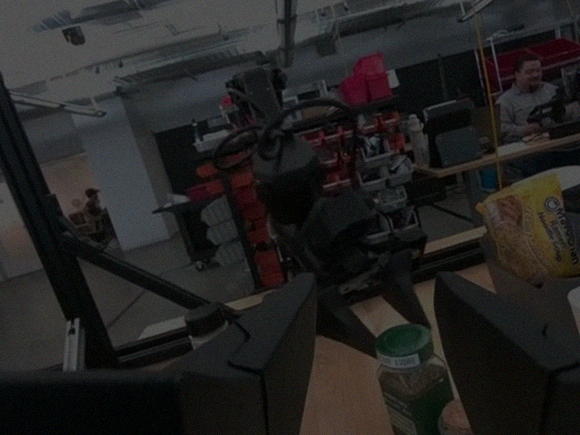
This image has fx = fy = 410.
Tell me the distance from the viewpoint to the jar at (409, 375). Depth: 0.29 metres.
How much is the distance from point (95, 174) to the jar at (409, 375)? Just about 5.68 metres.
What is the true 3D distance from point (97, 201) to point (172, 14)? Around 2.58 metres.
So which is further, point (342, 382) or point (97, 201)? That's point (97, 201).
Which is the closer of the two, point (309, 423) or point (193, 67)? Point (309, 423) is the nearer one.
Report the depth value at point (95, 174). About 5.36 metres from the camera.
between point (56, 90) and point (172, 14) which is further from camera Point (56, 90), I'd say.
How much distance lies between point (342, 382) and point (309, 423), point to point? I'd say 0.07 metres.
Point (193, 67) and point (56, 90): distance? Looks like 1.61 metres.
